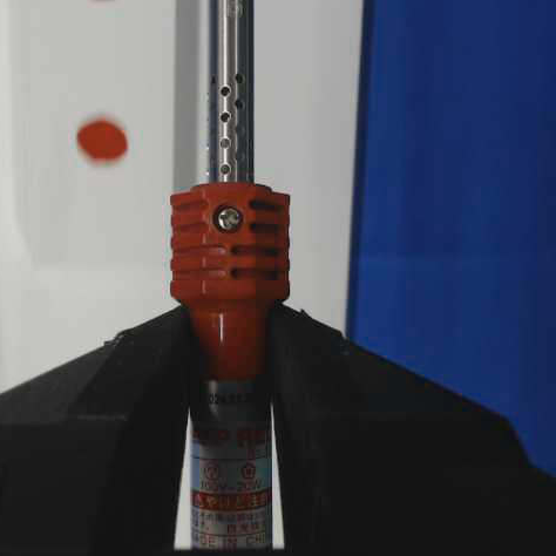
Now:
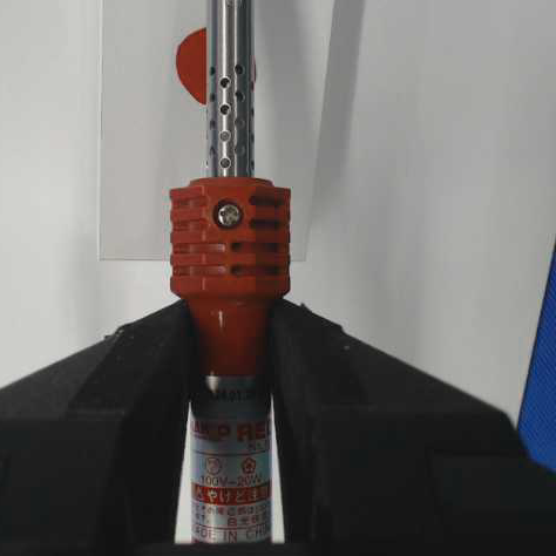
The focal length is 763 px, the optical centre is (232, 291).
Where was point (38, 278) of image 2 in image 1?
out of view
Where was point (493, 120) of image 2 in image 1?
[296, 166]
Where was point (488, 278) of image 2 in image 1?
[308, 274]
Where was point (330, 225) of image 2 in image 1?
hidden
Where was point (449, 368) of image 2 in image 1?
hidden
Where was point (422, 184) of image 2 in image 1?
hidden
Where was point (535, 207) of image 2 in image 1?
[334, 223]
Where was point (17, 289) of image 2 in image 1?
out of view
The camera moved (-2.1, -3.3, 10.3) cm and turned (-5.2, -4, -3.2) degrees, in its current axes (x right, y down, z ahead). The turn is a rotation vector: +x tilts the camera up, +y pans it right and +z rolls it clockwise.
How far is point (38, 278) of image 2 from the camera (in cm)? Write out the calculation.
In image 1: out of view, so can't triangulate
Depth ~ 21.4 cm
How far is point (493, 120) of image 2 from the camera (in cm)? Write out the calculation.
In image 1: (296, 166)
Lens distortion: small
Without the rotation = (296, 166) rotated by (5.2, 4, 3.2) degrees = (361, 98)
Parallax in x = 361 - 493 = -132 px
Pixels from centre = 361 - 232 = 129 px
Depth = (focal length * move right - pixels from centre * move ahead) / parallax = (763 * (-2.1) - 129 * 10.3) / (-132) = (-1602.3 - 1328.7) / (-132) = -2931 / (-132) = 22.2 cm
